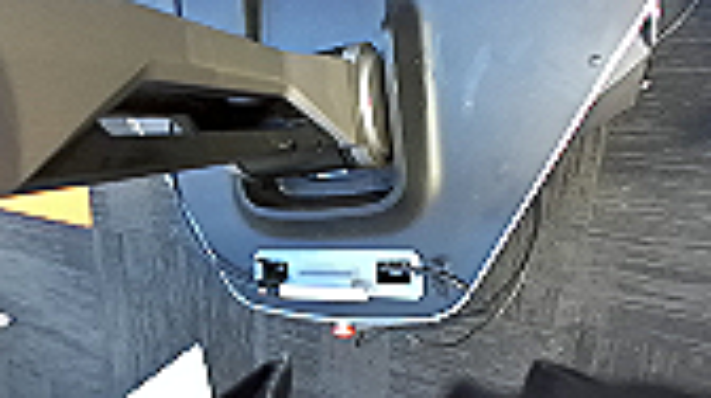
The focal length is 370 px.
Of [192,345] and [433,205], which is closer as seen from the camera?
[433,205]

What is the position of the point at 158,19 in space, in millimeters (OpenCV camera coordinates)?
(-87, -86, 172)

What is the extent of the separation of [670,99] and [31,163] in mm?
730

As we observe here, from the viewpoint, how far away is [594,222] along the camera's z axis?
59.7 cm

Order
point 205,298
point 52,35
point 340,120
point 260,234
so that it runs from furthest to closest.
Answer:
1. point 205,298
2. point 260,234
3. point 340,120
4. point 52,35

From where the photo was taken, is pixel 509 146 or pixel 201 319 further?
pixel 201 319

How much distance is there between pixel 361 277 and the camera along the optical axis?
0.436 m

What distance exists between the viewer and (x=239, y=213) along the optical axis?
1.650 ft

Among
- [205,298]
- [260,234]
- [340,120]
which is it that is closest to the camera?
[340,120]

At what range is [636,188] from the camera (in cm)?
56.9

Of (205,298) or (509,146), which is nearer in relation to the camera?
(509,146)

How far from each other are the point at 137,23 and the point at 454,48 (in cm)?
30.0

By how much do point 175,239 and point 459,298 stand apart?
80.6cm

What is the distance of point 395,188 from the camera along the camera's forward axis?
1.327 ft

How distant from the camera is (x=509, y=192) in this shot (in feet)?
1.242

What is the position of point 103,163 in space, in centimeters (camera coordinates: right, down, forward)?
(-10.1, -1.6, 15.3)

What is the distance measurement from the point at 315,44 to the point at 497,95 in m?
0.226

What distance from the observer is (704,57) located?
519 millimetres

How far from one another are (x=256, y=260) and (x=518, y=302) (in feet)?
1.560

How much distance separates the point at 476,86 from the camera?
369 millimetres

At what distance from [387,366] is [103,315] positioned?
922 millimetres

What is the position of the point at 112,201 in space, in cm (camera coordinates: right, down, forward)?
(-65.9, -0.4, 103.9)

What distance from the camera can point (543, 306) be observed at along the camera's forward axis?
64.8 centimetres
